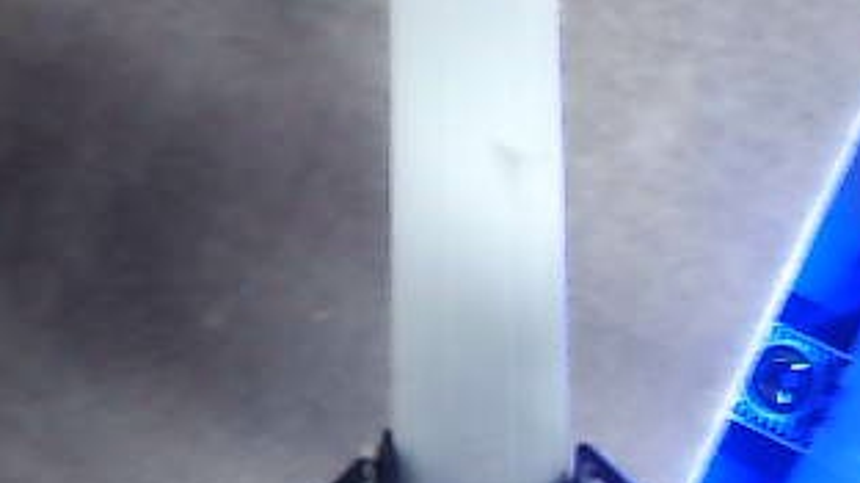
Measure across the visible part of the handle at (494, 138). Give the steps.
True span ≈ 1.6 cm
Edge pixels: (392, 139), (560, 138)
Span in pixels = √((560 - 392)² + (139 - 138)²) = 168 px
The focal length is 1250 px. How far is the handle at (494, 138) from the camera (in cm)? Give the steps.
Depth = focal length × true span / span in pixels = 1250 × 1.6 / 168 = 11.9 cm
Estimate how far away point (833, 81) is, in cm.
22.9
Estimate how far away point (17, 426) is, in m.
0.219
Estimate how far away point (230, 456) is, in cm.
22.0
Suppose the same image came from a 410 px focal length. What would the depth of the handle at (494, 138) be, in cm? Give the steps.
Depth = focal length × true span / span in pixels = 410 × 1.6 / 168 = 3.9 cm
